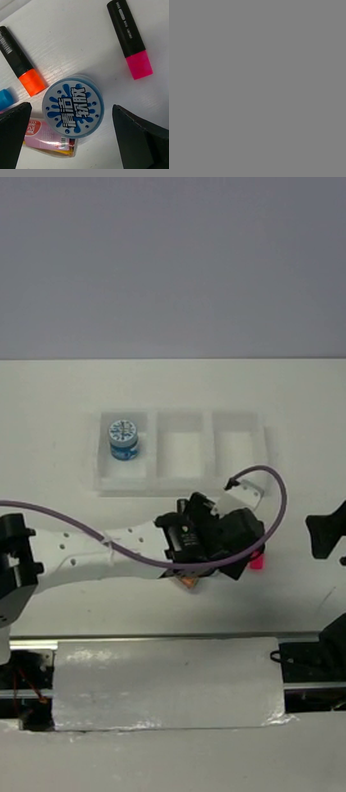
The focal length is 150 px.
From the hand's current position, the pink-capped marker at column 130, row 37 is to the right.
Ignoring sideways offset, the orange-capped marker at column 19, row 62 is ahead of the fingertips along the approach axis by 7.8 cm.
